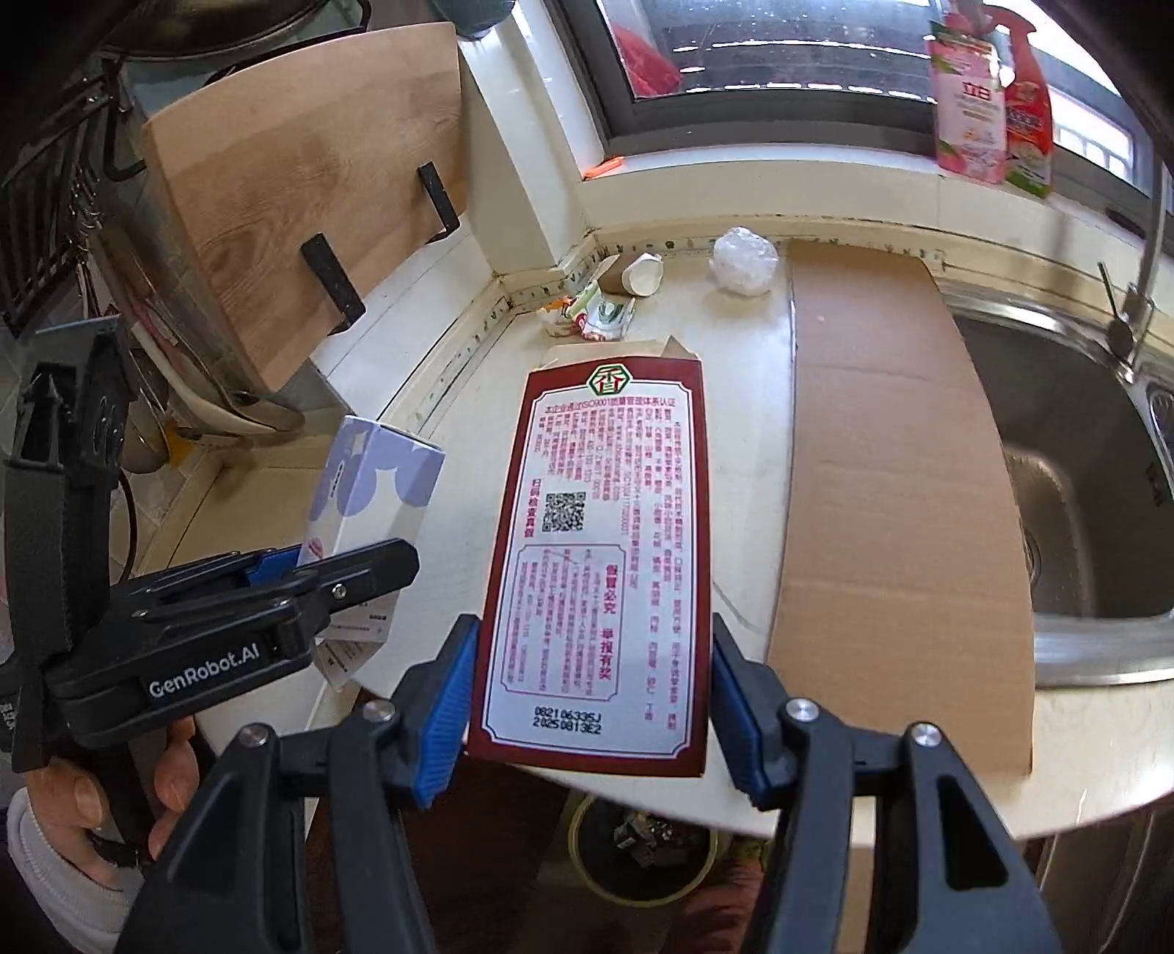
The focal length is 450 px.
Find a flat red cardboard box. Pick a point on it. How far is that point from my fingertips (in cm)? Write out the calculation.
Where the fingertips would meet: pixel (592, 628), depth ≈ 12.9 cm
Flat red cardboard box: pixel (602, 558), depth ≈ 11.0 cm
Forward = object depth - fingertip depth = 11.0 - 12.9 = -1.9 cm
Right of the fingertips ≈ 0.2 cm
Down from the fingertips ≈ -2.3 cm
Distance = √(forward² + right² + down²) = √((-1.9)² + 0.2² + (-2.3)²) = 3.0 cm
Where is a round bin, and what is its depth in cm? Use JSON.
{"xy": [643, 852], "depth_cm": 68.6}
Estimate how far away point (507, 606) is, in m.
0.110
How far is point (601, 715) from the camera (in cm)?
9.5
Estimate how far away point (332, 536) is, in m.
0.139
